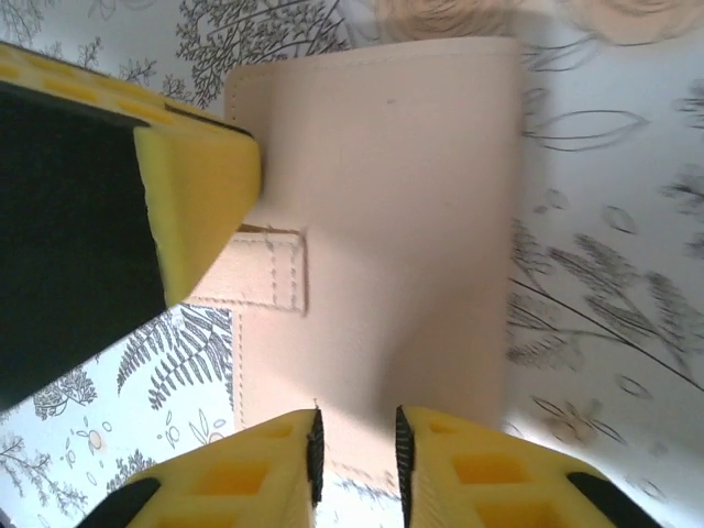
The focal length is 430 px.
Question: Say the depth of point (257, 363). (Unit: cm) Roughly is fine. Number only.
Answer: 14

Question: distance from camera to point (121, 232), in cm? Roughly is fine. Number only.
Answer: 7

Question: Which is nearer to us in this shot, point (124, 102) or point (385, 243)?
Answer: point (124, 102)

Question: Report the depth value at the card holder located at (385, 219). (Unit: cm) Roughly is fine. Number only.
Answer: 10

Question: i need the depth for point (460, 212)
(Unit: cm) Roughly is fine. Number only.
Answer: 10

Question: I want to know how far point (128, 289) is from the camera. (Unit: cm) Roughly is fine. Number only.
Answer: 8

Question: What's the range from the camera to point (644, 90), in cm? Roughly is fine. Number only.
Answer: 9

